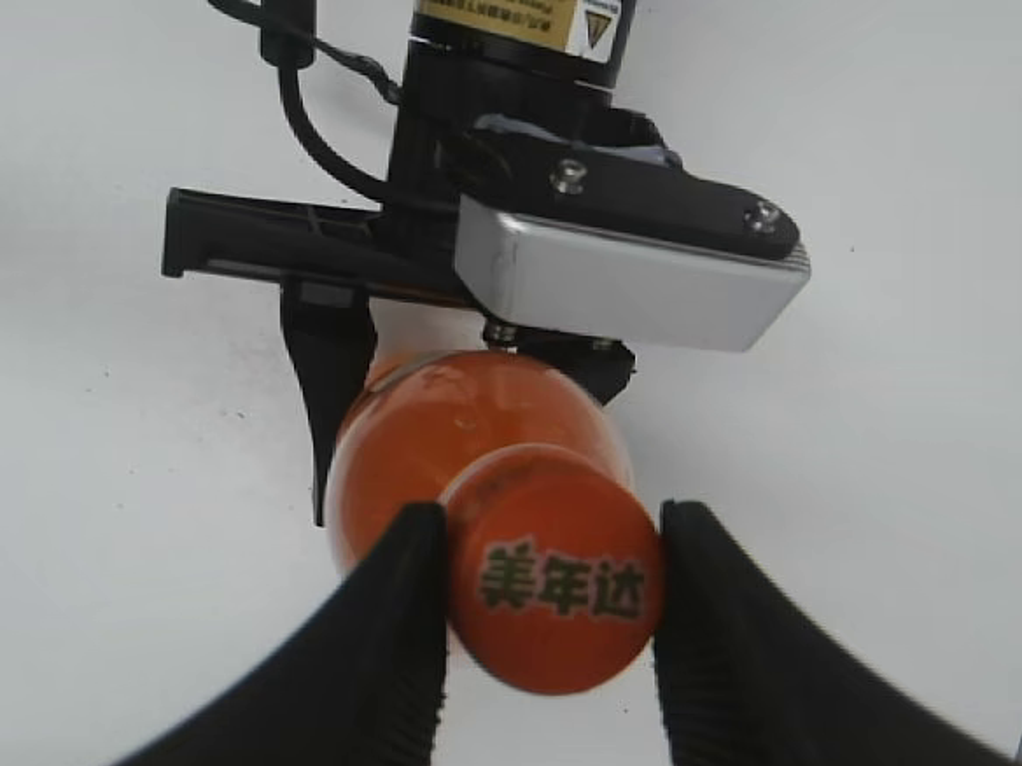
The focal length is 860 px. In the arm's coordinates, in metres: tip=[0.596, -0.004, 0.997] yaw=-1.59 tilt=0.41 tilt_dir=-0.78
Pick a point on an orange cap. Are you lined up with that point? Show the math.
Orange cap: at (552, 590)
Where the gripper would land: (555, 569)
Offset right in the picture ≈ -0.006 m
Offset up in the picture ≈ 0.003 m
Picture right, in the arm's axes = (cos(yaw), sin(yaw)) = (cos(-1.59), sin(-1.59)) = (-0.019, -1.000)
Picture up, in the arm's axes = (-sin(yaw), cos(yaw)) = (1.000, -0.019)
Move = offset right · picture right + offset up · picture up = -0.006 · (-0.019, -1.000) + 0.003 · (1.000, -0.019) = (0.003, 0.006) m
Target = tip + move = (0.596, -0.004) + (0.003, 0.006) = (0.599, 0.002) m
Length of the move = √(0.003² + 0.006²) = 0.007 m
Lined up (within 0.02 m)? 0.007 < 0.02, so yes
